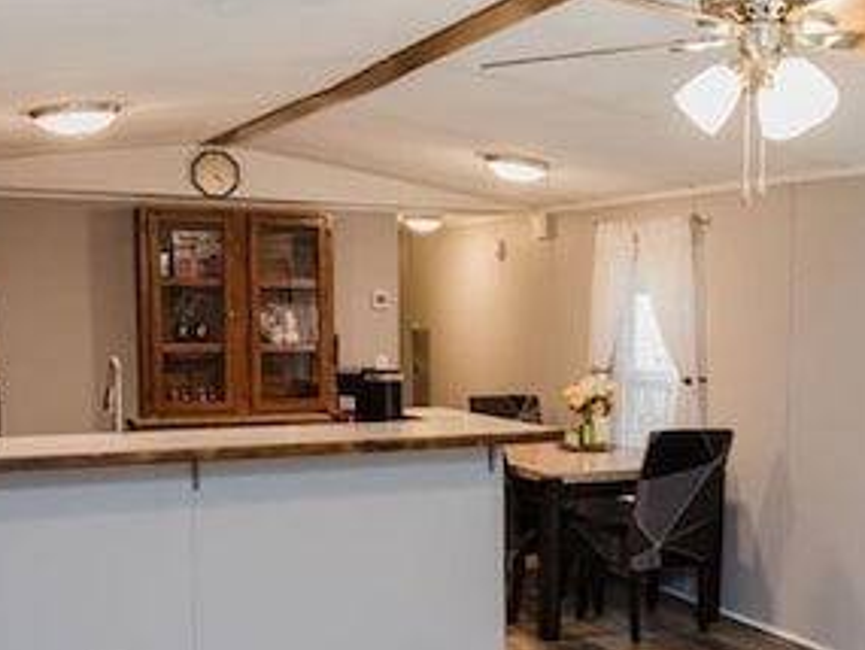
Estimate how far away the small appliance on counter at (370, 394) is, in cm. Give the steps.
Endpoints: (337, 393), (404, 393)
Real size: about 27.0 cm
Size in the image = 404 - 337 = 67 px
Focal length: about 1310 px
Depth = focal length * real size / size in the image = 1310 * 27.0 / 67 = 527.9 cm
